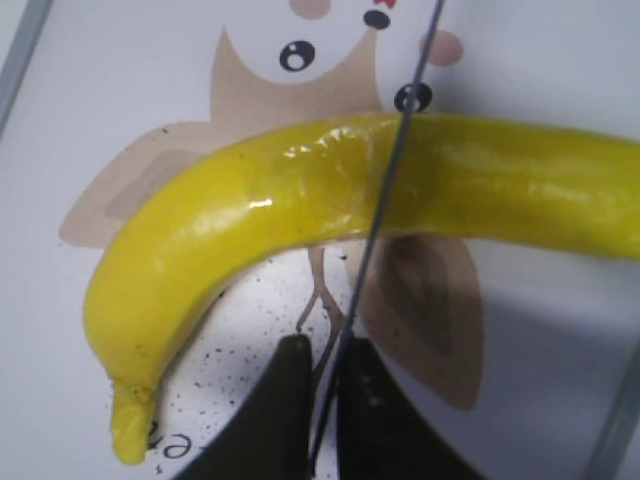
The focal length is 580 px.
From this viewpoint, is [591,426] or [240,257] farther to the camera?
[591,426]

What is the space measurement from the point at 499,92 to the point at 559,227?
0.186 feet

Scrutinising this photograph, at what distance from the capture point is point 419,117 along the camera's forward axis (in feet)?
0.46

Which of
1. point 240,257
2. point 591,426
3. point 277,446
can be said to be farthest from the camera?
point 591,426

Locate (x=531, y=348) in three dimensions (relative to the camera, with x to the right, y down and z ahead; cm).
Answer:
(6.3, 3.3, 17.6)

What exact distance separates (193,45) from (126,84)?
25 millimetres

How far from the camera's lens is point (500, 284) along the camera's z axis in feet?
0.58

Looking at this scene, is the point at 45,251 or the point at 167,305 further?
the point at 45,251

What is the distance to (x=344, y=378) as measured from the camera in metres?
0.10

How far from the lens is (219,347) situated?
0.18 meters

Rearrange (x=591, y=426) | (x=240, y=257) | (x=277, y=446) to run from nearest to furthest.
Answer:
(x=277, y=446), (x=240, y=257), (x=591, y=426)

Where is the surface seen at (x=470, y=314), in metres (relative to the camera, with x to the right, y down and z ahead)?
(0.046, 0.023, 0.177)

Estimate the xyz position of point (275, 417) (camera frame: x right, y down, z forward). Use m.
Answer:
(-0.007, 0.026, 0.087)

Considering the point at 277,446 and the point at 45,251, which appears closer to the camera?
the point at 277,446

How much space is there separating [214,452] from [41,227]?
0.14 m

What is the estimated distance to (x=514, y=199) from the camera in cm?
13.9

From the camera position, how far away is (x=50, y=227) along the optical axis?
189 millimetres

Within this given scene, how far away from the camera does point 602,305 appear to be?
17.4cm

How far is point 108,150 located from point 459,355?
0.13 metres

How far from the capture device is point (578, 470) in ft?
0.57

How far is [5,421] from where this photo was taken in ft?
0.62

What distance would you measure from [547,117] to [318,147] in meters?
0.08

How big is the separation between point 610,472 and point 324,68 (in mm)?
149
